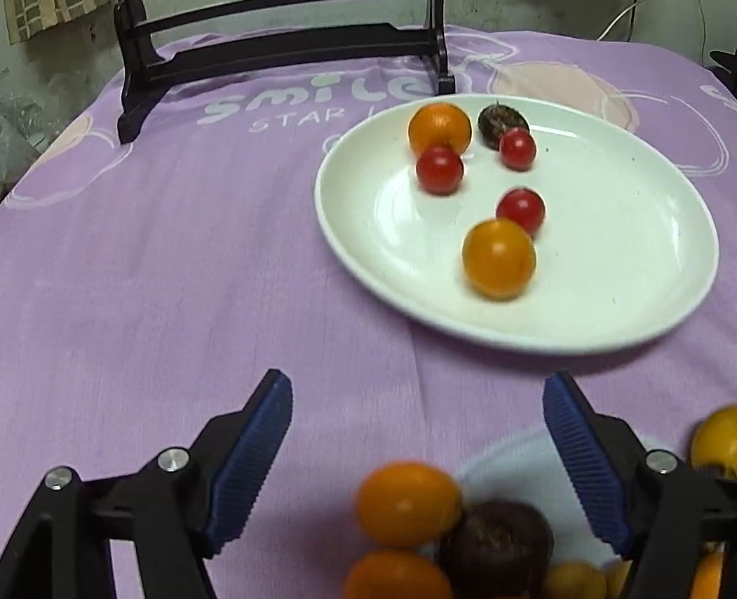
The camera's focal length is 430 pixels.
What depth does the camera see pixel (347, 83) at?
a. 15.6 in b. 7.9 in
a

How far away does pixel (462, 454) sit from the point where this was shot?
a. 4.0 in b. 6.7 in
b

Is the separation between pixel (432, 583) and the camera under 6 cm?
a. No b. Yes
a

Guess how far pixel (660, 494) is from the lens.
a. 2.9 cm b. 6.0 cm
b

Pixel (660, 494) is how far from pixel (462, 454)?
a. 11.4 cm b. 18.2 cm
a

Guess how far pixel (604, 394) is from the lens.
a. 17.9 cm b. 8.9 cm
a

